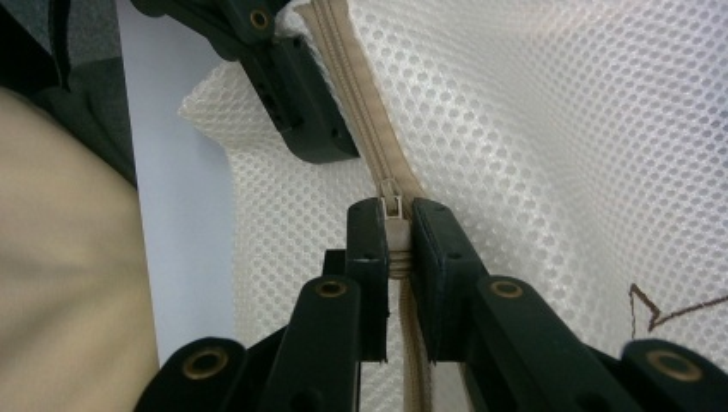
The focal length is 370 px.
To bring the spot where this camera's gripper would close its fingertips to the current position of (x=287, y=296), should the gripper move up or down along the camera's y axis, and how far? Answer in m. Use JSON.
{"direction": "down", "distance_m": 0.027}

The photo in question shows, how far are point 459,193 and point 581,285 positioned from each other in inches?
1.54

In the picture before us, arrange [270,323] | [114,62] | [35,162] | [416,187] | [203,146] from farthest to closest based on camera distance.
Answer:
1. [114,62]
2. [35,162]
3. [203,146]
4. [270,323]
5. [416,187]

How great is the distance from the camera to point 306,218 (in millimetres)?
147

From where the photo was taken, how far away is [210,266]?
5.99 inches

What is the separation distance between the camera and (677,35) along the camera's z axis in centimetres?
14.5

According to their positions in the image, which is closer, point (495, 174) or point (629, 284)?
point (495, 174)

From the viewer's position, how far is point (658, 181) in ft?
0.471

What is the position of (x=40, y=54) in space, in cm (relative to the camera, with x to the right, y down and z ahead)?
(-29.6, -13.9, 33.9)

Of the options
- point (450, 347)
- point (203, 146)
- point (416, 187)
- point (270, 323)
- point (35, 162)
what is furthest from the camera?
point (35, 162)

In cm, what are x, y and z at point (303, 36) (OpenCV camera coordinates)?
(-2.0, -5.5, 12.2)

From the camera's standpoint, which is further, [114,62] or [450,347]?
[114,62]

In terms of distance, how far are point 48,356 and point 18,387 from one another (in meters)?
0.015

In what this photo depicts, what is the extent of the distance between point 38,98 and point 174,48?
0.530 feet

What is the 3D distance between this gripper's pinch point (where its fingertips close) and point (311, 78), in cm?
5.6

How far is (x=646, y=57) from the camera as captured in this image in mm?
149

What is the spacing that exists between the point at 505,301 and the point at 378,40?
3.39 inches

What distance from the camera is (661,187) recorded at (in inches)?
5.62

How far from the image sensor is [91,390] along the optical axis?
0.578 ft

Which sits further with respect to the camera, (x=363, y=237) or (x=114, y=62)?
(x=114, y=62)

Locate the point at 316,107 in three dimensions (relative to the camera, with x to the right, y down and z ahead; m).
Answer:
(-0.016, -0.033, 0.125)

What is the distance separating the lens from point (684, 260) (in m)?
0.137

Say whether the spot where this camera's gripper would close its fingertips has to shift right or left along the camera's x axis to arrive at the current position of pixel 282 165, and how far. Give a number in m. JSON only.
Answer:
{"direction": "left", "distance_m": 0.042}

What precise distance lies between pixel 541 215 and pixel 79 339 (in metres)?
0.211

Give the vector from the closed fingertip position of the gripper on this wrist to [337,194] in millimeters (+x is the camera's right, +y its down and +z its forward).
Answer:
(-19, -11, 30)

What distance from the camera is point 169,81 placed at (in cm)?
16.5

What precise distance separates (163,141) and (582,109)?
0.583 ft
